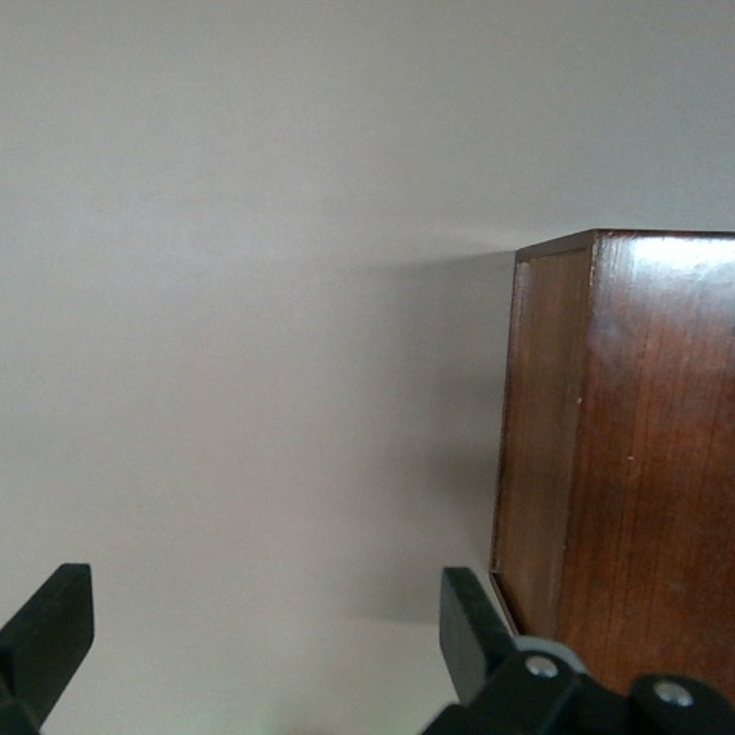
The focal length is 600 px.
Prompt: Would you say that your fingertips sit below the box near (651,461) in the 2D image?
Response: Yes.

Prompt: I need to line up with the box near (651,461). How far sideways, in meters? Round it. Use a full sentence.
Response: The horizontal offset in the image from the tool tip to the box near (651,461) is 0.25 m right.

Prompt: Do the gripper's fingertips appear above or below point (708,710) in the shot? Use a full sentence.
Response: The gripper's fingertips appear above point (708,710) in the shot.

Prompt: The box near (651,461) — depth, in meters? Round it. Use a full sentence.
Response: Judging by eye, the box near (651,461) is 0.40 m from the camera.

